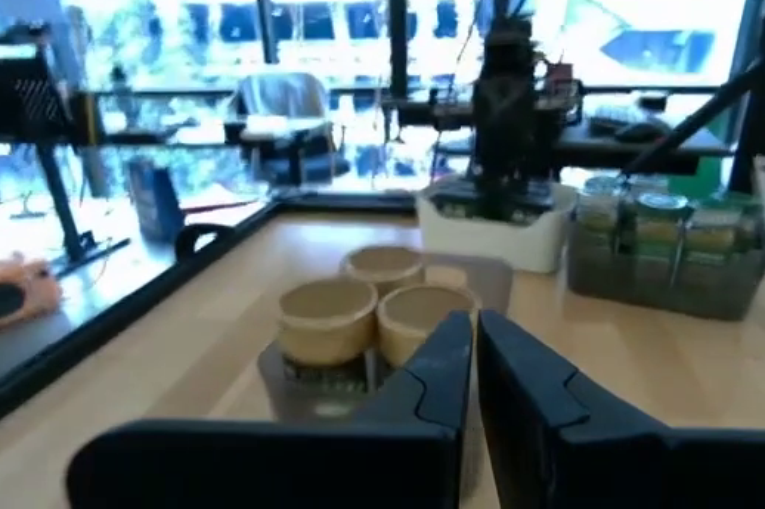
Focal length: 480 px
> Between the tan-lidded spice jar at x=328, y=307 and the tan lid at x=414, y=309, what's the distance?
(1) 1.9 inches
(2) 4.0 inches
1
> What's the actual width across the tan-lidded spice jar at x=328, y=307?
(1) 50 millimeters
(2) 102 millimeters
1
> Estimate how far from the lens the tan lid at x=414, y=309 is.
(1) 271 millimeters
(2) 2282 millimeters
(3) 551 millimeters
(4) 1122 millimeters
1
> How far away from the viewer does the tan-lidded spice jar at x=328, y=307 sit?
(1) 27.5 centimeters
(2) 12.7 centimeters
1
